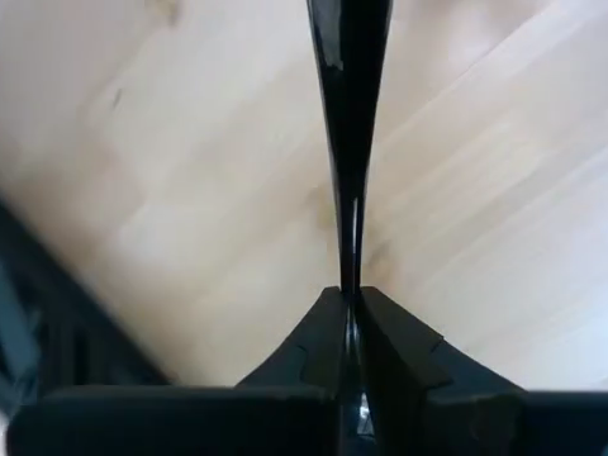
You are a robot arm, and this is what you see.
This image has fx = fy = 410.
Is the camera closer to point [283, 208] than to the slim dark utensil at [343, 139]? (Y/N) N
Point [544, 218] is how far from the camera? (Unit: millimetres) 156 mm
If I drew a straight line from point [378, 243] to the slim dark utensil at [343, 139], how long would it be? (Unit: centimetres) 9.1 cm
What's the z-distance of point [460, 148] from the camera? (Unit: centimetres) 15.2 cm
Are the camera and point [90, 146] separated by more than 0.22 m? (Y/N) N
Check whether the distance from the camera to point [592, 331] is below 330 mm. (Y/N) Y
